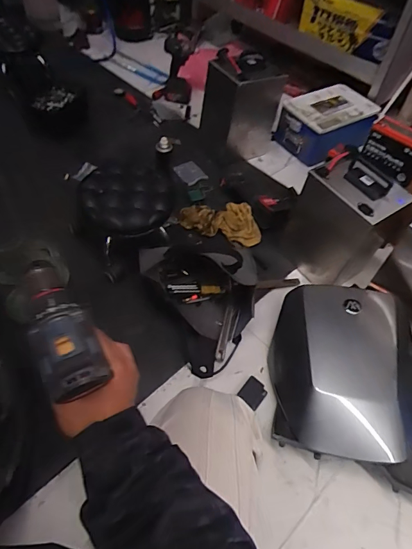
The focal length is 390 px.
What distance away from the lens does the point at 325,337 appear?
3.376 ft

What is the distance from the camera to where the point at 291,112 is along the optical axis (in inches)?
58.37

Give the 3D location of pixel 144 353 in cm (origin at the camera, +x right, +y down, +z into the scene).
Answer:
(-16.2, 20.8, 104.2)

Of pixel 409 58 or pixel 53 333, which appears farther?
pixel 409 58

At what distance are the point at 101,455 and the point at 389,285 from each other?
0.982 meters

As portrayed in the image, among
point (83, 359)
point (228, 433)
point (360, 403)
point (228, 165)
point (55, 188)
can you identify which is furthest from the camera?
point (228, 165)

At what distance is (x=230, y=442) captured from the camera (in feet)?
1.700

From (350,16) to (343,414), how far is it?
1502 mm

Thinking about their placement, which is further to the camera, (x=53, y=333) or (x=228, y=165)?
(x=228, y=165)

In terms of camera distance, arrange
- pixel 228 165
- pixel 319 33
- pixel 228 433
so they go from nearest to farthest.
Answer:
pixel 228 433 < pixel 228 165 < pixel 319 33

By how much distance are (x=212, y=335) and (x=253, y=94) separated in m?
0.871

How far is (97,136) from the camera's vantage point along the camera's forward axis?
4.940ft

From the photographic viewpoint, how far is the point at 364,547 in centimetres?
81.9

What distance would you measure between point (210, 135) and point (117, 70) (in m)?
0.570

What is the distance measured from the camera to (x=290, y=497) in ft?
2.851

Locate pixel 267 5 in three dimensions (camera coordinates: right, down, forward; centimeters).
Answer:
(26.3, -115.7, 169.0)

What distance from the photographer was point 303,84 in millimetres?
1685

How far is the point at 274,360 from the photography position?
3.519ft

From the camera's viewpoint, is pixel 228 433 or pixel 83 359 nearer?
pixel 83 359

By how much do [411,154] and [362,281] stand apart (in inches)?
16.18

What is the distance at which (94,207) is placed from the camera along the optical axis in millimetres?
1052

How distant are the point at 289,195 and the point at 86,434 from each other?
120.0cm

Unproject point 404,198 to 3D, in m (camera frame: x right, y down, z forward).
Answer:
(0.507, -0.194, 1.004)
